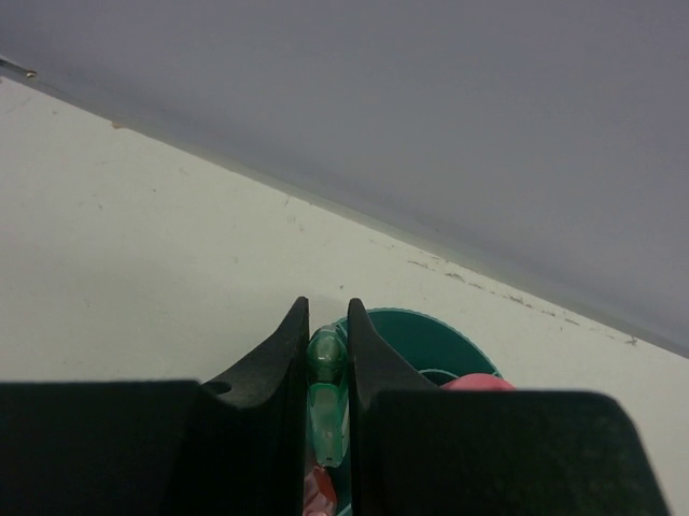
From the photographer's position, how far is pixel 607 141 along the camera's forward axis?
0.322 metres

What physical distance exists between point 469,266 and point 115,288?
325 millimetres

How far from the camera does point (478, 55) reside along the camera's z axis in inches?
11.29

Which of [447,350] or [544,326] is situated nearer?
[447,350]

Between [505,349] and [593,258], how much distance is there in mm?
143

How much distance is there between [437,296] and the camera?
391 mm

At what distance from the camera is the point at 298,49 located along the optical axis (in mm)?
306

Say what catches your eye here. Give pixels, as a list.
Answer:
- pale-green marker (326,403)

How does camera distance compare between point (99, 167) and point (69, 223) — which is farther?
point (99, 167)

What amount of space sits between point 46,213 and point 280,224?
169 mm

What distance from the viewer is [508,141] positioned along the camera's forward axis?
33.7 centimetres

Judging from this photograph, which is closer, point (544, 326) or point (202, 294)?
point (202, 294)

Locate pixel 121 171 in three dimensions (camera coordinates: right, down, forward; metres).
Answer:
(-0.183, -0.071, 0.331)

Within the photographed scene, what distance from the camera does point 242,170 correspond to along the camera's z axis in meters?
0.390

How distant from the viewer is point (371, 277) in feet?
1.221

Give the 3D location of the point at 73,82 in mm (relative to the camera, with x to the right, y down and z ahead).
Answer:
(-242, -156, 361)

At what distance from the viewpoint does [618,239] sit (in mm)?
403

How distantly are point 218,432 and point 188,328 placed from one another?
0.876 feet
